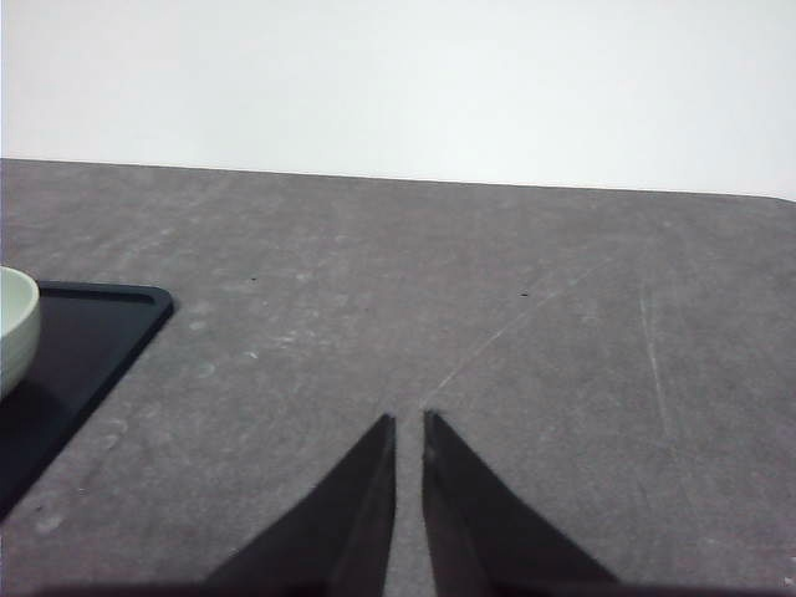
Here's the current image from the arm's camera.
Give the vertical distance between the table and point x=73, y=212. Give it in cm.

0.0 cm

